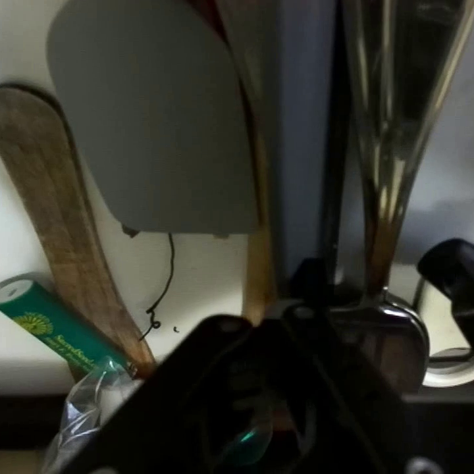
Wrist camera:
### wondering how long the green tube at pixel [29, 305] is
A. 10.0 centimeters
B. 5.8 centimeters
B

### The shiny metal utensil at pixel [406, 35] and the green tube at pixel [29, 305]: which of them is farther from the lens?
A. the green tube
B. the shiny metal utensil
A

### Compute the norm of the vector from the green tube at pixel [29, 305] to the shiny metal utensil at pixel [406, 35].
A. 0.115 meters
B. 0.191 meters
B

